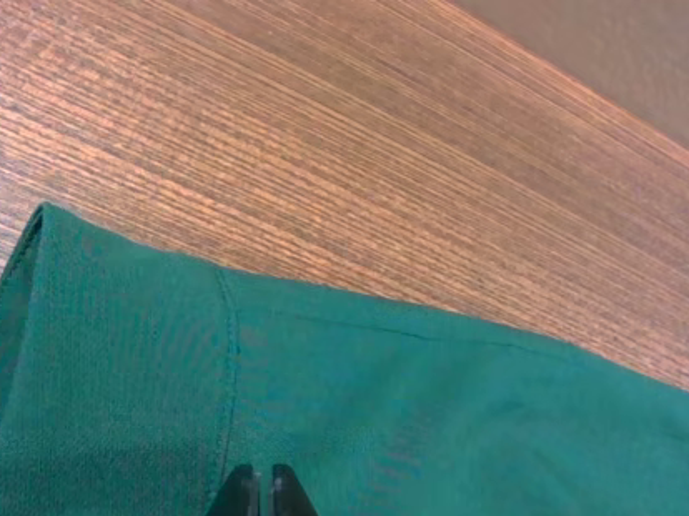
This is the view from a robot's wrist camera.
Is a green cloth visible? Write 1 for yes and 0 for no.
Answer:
1
